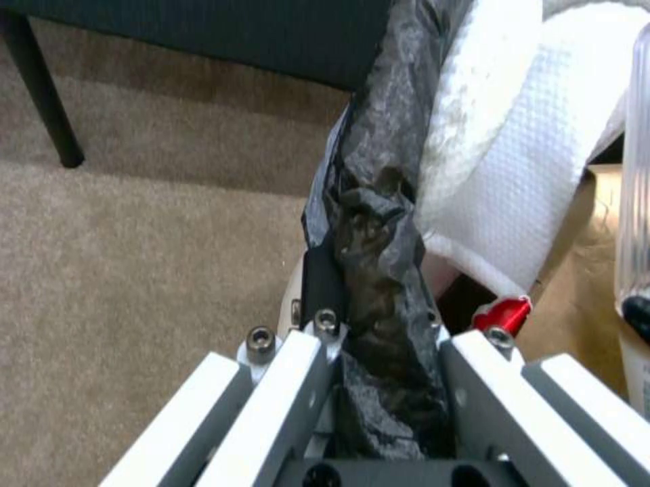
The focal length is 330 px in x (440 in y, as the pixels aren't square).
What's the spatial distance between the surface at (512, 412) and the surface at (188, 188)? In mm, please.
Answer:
472 millimetres
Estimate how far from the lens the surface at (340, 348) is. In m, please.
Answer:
0.095 metres
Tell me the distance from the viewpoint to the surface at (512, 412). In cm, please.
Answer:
6.5 centimetres
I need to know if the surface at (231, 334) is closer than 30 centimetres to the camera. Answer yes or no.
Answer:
no
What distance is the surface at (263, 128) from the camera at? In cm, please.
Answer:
54.8 centimetres
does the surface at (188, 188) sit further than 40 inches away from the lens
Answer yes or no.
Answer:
no
